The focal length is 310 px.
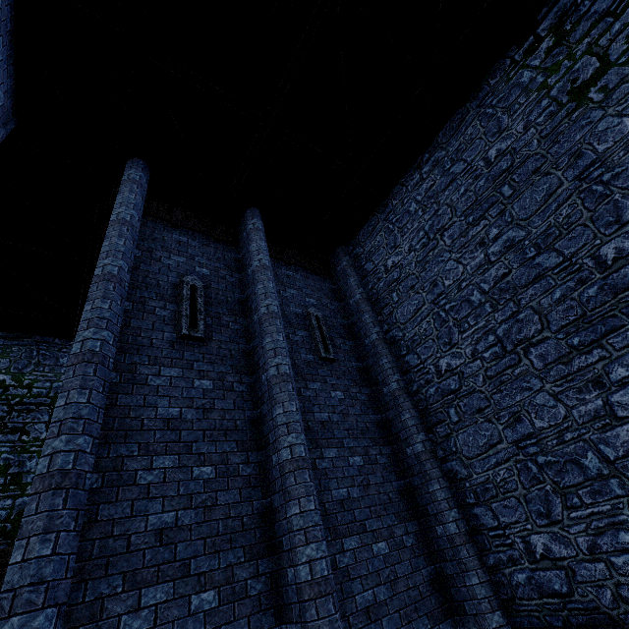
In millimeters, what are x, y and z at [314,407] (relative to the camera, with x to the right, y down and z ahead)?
(-11, 2021, 6844)

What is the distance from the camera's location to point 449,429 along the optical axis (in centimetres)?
676

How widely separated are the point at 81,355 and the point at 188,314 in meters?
2.34

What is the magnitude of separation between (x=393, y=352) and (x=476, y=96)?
6.82 metres

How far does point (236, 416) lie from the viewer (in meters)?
5.71

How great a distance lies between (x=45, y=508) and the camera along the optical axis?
3.08m

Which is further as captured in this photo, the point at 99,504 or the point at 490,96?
the point at 490,96

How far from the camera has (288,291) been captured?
895 cm

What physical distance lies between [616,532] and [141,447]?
6.92 m

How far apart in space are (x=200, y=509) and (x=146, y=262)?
490 centimetres

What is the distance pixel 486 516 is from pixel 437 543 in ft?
3.61

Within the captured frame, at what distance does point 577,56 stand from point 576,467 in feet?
25.1

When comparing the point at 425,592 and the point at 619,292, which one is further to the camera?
the point at 425,592

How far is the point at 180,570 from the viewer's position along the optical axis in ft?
13.1

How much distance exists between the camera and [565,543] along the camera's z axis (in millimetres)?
4891

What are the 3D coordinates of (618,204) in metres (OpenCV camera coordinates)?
(5.03, -1.81, 5.20)

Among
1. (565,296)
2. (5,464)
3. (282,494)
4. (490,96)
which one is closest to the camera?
(282,494)

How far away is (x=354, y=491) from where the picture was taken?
610cm

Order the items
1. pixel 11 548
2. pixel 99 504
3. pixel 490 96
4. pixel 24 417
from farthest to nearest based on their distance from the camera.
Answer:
pixel 24 417 > pixel 490 96 > pixel 11 548 > pixel 99 504

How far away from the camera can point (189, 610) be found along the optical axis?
12.5ft

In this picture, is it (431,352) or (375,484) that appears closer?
(375,484)

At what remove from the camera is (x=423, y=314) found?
312 inches

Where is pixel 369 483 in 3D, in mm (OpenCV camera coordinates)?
(1114, 3442, 6422)
